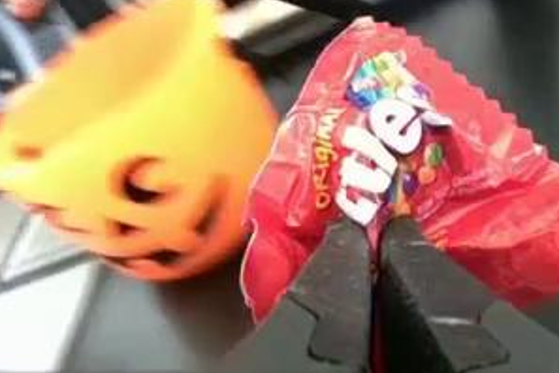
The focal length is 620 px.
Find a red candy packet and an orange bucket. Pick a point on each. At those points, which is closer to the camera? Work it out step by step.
Red candy packet: pixel (398, 144), depth ≈ 11.2 cm
Orange bucket: pixel (125, 142), depth ≈ 32.3 cm
Depths: 11.2 < 32.3
Closer to the camera: red candy packet
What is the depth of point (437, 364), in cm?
6.6
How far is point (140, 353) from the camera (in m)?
0.39
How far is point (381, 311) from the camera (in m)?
0.09
